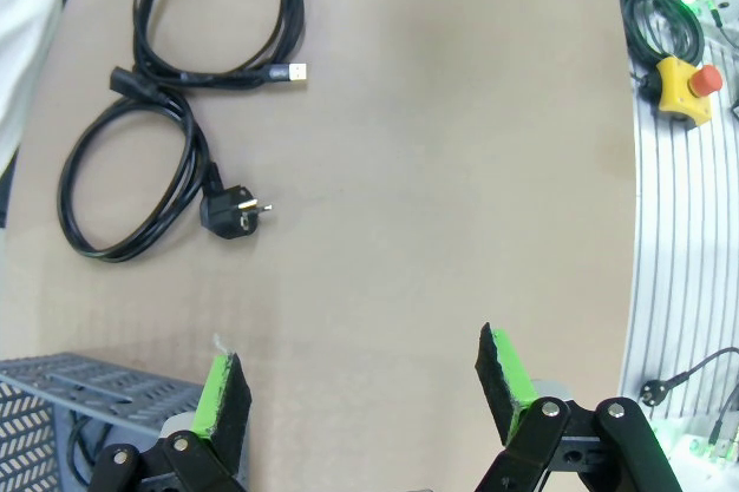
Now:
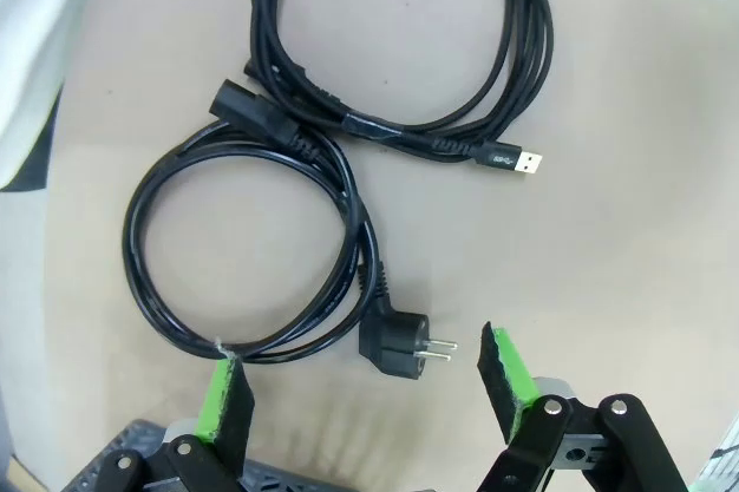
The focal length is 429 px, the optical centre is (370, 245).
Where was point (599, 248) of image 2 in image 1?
[381, 122]
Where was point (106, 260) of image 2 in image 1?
[47, 214]
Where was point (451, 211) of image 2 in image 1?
[259, 121]
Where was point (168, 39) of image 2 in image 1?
[92, 66]
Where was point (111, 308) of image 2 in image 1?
[47, 252]
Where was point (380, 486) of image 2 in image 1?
[254, 385]
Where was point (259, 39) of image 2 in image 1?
[137, 48]
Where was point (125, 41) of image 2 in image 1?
[68, 73]
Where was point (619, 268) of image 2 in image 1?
[405, 134]
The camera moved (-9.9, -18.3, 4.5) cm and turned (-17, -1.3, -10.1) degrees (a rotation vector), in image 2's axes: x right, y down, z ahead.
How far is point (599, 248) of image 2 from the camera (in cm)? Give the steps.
Same point in image 1: (381, 122)
Lens distortion: too large to triangulate
Depth ≈ 23.5 cm
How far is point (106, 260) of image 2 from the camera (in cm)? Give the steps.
Same point in image 1: (47, 214)
Lens distortion: too large to triangulate
Depth ≈ 25.2 cm
